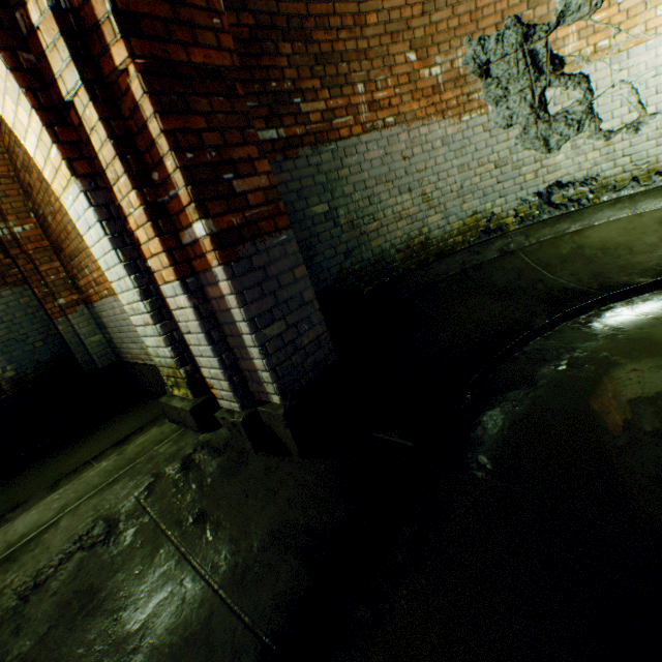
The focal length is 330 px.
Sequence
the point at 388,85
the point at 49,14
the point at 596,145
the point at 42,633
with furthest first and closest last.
the point at 596,145
the point at 388,85
the point at 49,14
the point at 42,633

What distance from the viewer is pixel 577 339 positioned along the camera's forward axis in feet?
9.52

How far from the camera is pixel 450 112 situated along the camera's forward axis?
13.1 feet

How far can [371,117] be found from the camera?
3.66m

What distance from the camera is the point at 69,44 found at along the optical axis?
169 centimetres

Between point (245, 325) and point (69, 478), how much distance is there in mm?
2811

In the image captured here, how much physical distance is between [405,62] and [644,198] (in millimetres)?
3347

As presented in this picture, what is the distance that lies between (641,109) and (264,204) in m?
4.70

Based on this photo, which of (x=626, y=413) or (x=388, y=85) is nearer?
(x=626, y=413)

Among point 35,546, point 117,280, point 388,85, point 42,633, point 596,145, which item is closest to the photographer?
point 42,633

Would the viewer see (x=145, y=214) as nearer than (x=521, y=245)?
Yes

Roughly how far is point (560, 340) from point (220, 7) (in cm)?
353

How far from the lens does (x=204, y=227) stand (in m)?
1.94

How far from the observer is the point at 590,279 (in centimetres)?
360

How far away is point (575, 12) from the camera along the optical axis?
365cm

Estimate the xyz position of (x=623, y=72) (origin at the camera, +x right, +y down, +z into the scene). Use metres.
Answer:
(3.34, -2.95, 3.78)

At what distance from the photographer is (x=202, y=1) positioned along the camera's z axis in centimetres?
189

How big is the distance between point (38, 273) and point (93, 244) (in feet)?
14.1

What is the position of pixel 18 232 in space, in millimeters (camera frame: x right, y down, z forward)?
(-4697, -1483, 4969)

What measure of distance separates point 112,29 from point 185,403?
224 centimetres

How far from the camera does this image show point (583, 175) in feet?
13.9

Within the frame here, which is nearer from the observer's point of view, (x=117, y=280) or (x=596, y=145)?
(x=117, y=280)

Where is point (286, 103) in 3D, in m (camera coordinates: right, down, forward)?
(-0.42, -2.13, 3.10)
